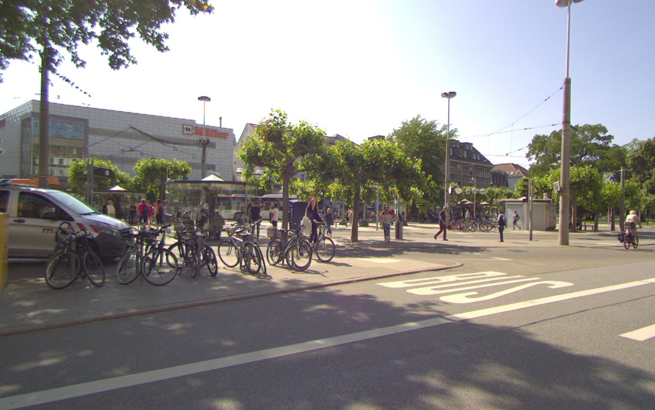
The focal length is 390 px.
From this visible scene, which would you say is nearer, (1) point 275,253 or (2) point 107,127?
(1) point 275,253

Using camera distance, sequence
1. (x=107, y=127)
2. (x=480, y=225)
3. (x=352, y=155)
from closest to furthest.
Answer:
(x=352, y=155) < (x=480, y=225) < (x=107, y=127)

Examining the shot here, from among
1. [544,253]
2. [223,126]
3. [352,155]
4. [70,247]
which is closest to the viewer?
[70,247]

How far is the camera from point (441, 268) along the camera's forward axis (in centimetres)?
1036

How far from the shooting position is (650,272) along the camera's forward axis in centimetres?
1011

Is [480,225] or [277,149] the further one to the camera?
[480,225]

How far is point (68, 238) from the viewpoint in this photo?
282 inches

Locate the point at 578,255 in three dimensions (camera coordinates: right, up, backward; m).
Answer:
(8.91, -1.72, -14.12)

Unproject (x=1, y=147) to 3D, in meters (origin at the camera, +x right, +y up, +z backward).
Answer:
(-43.28, 7.31, -49.98)

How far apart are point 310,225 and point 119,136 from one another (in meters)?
56.1

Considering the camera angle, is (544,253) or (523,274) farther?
(544,253)

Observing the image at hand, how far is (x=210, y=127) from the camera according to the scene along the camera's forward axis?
66.6 meters

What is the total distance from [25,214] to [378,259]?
904cm

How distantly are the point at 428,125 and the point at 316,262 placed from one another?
2116 inches

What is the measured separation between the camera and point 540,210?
1448 inches

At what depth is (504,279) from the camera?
8721 mm

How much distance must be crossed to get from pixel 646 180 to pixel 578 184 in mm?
45309

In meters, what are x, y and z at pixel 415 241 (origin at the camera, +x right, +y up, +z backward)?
(4.09, -1.64, -18.24)

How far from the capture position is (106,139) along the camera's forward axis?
5642cm

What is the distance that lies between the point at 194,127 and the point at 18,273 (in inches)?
2404

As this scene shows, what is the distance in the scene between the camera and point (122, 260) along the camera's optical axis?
7.78 meters

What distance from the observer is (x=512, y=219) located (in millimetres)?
36718

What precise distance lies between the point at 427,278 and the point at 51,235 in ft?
25.4
